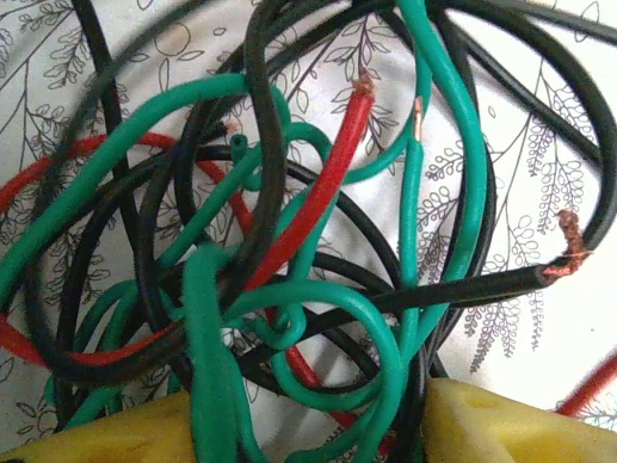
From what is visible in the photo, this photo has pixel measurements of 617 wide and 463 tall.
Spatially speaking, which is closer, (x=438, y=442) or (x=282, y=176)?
(x=282, y=176)

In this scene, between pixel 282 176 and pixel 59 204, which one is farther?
pixel 59 204

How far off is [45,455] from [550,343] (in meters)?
0.095

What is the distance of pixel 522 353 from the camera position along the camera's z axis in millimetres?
97

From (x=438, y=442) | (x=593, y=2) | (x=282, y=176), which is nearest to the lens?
(x=282, y=176)

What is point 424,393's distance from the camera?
0.087 metres

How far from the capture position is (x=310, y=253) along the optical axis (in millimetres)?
87

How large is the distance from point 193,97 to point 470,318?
72 mm

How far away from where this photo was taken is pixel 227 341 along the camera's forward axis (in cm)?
10.1

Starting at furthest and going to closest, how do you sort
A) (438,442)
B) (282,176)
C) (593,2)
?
(593,2), (438,442), (282,176)

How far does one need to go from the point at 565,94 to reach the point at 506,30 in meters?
0.023

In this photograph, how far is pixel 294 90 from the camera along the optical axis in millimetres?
110

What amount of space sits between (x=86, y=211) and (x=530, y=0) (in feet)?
0.375

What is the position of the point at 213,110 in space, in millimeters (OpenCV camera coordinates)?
(-20, -26, 100)

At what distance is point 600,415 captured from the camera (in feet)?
0.308

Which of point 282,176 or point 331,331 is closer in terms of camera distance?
point 282,176

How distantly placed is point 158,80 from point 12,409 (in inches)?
3.22

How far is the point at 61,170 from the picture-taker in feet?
0.348

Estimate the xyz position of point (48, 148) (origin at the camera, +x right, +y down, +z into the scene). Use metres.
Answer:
(-0.062, -0.020, 0.112)

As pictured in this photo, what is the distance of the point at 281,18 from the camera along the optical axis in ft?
0.309

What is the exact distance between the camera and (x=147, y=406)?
8.2 centimetres

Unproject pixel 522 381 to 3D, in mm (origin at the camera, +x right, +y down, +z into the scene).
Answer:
(45, 31, 96)

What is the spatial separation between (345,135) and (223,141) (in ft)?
0.148
